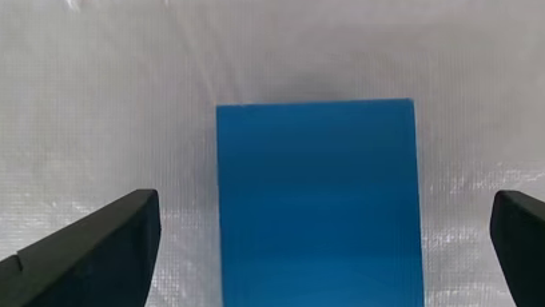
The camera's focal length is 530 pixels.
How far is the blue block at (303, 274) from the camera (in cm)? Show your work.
True size ≈ 3.9 cm
Endpoints: (223, 277), (421, 270)
Size in pixels = √((421 − 223)² + (277 − 270)²) = 198 px
Distance from the camera = focal length × true size / size in pixels = 530 × 3.9 / 198 = 10.4 cm
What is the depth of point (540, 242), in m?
0.09
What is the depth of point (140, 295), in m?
0.10
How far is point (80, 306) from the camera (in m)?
0.07
